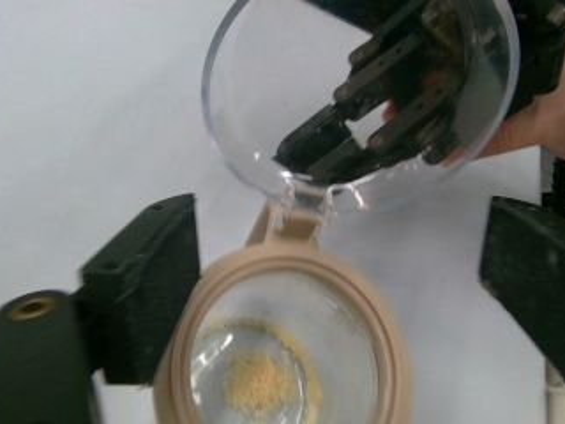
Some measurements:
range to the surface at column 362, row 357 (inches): 5
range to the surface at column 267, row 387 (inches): 8
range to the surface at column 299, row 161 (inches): 5
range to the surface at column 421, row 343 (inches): 9
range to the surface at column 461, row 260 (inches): 11
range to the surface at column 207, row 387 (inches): 7
